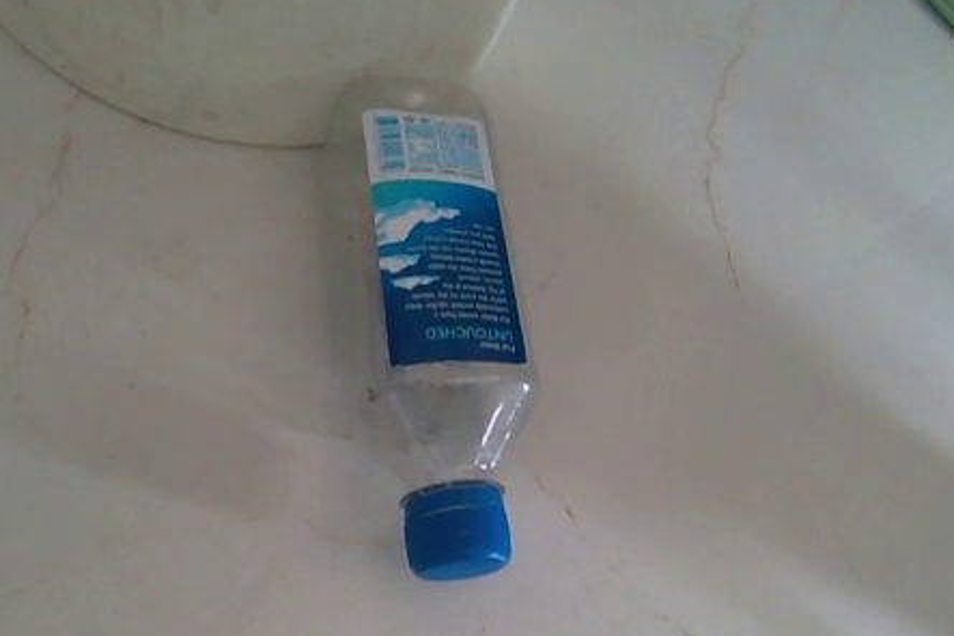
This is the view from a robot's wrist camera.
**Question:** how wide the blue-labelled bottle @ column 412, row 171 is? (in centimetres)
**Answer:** 4.4 cm

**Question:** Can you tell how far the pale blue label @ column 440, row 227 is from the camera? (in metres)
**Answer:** 0.252 m

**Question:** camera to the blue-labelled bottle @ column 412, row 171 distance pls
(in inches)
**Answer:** 10.1 in

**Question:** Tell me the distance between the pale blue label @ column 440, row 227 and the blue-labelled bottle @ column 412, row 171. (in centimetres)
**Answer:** 2.1 cm

